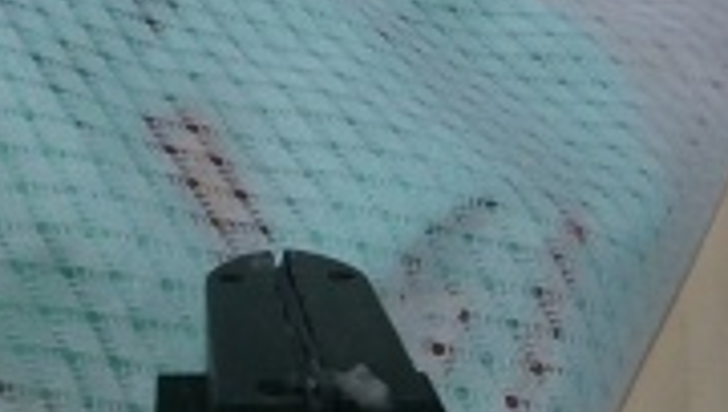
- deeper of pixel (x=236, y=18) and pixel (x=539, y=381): Pixel (x=236, y=18).
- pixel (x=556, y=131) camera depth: 7.6 inches.
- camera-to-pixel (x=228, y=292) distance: 4.0 inches.
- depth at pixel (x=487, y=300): 6.4 inches.
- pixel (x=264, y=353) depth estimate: 3.4 inches.
